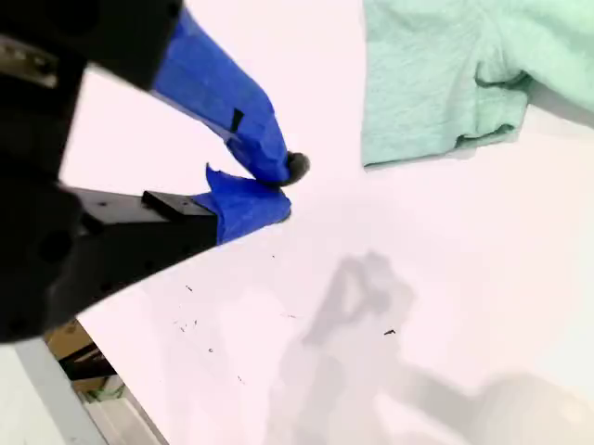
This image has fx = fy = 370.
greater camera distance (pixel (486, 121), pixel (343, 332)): pixel (343, 332)
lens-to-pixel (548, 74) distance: 12.2 cm
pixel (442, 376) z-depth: 14.6 cm
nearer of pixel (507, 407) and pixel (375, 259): pixel (507, 407)
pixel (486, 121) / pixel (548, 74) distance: 2.3 cm
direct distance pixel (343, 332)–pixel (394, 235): 5.1 cm
